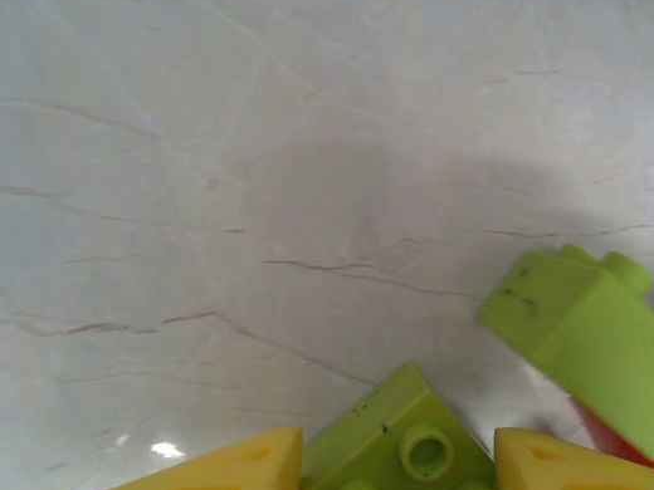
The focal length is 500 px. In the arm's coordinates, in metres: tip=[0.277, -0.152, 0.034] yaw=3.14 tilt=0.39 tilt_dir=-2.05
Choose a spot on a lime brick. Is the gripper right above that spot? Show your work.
Lime brick: pixel (406, 483)
Where the gripper would land: (399, 454)
Error right in the picture ~ 0.000 m
Error up in the picture ~ -0.003 m
Picture right, in the arm's axes = (cos(yaw), sin(yaw)) = (cos(3.14), sin(3.14)) = (-1.000, 0.002)
Picture up, in the arm's axes = (-sin(yaw), cos(yaw)) = (-0.002, -1.000)
Move = error right * picture right + error up * picture up = 0.000 * (-1.000, 0.002) + (-0.003) * (-0.002, -1.000) = (0.000, 0.003) m
New position = tip + move = (0.277, -0.152) + (0.000, 0.003) = (0.277, -0.149) m
Distance to move = sqrt(0.000**2 + 0.003**2) = 0.003 m
Lined up (within 0.02 m)? 0.003 < 0.02, so yes
